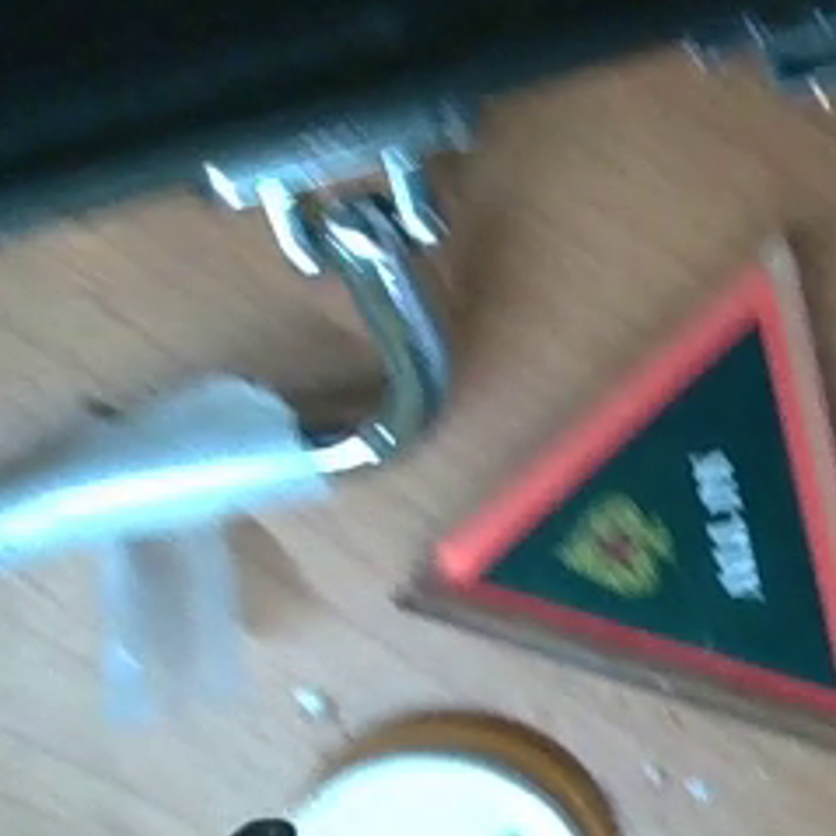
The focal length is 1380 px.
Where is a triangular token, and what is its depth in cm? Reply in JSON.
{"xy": [669, 550], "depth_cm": 18.1}
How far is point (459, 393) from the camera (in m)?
0.184
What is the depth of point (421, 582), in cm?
18.8
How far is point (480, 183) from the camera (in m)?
0.179
